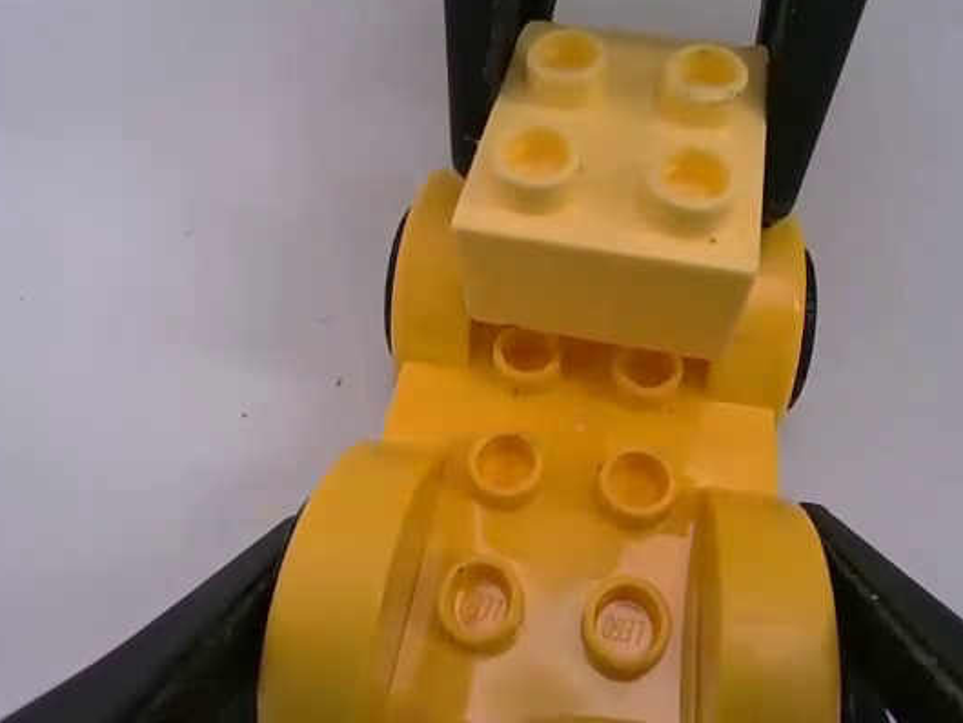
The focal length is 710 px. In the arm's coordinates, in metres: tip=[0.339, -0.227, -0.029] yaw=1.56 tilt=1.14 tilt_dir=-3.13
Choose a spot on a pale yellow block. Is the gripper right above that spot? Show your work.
Pale yellow block: pixel (608, 286)
Spot straight below the gripper: (549, 550)
Offset right in the picture: about 0.009 m
Offset up in the picture: about 0.017 m
Picture right, in the arm's axes = (cos(yaw), sin(yaw)) = (cos(1.56), sin(1.56)) = (0.011, 1.000)
Picture up, in the arm's axes = (-sin(yaw), cos(yaw)) = (-1.000, 0.011)
Move = offset right * picture right + offset up * picture up = 0.009 * (0.011, 1.000) + 0.017 * (-1.000, 0.011) = (-0.017, 0.009) m
Goal = tip + move = (0.339, -0.227) + (-0.017, 0.009) = (0.322, -0.218) m
Length of the move = sqrt((-0.017)^2 + 0.009^2) = 0.019 m
Lined up (within 0.02 m)? 0.019 < 0.02, so yes
